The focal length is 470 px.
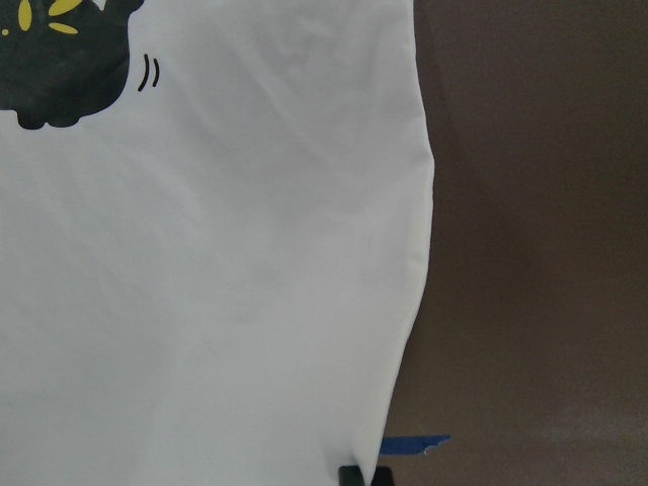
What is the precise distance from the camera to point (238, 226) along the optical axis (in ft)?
0.913

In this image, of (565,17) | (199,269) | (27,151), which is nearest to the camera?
(565,17)

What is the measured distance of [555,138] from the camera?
235 mm

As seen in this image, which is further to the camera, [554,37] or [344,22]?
[344,22]

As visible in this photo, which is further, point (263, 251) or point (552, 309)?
point (263, 251)

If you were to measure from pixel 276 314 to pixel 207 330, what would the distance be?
4.8cm

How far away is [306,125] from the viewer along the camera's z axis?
10.41 inches

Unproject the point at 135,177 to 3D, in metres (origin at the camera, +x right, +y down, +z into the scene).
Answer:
(-0.119, -0.040, 0.293)

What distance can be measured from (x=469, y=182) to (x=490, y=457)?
14.8cm

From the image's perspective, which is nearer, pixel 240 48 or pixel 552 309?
pixel 552 309

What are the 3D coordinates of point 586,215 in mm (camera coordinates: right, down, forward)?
(130, -13, 233)

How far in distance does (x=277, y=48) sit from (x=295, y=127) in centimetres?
4.6

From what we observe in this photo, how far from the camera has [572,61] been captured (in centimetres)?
23.0

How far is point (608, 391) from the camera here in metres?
0.236

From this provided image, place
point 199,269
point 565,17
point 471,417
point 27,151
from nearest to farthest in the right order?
1. point 565,17
2. point 471,417
3. point 199,269
4. point 27,151

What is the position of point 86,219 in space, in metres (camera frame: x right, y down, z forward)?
(-0.154, -0.014, 0.303)

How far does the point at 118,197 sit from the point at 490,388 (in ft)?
0.813

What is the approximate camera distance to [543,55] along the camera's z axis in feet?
0.767

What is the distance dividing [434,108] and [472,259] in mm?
82

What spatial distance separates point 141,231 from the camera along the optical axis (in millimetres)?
294

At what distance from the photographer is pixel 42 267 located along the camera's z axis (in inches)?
12.30

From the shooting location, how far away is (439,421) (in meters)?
0.258

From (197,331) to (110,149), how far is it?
0.419ft
